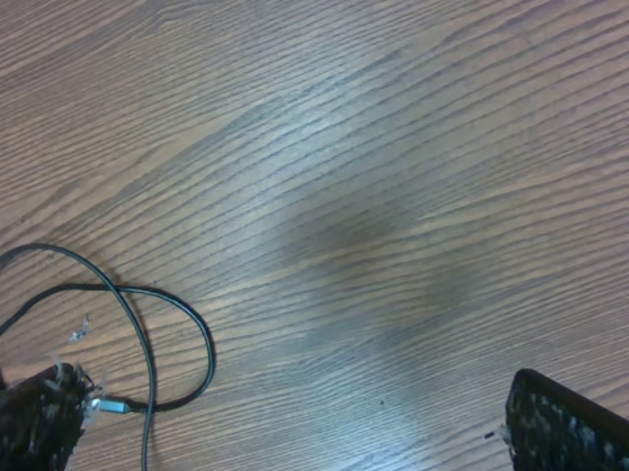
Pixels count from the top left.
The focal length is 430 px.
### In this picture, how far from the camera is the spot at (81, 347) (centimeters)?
approx. 33.6 centimeters

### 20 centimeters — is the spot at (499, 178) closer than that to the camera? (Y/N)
N

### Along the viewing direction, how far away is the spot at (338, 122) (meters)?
approx. 0.310 meters

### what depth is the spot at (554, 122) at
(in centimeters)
approx. 30.3 centimeters

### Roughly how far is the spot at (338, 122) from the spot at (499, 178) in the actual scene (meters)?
approx. 0.123 meters

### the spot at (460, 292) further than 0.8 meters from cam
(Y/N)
N

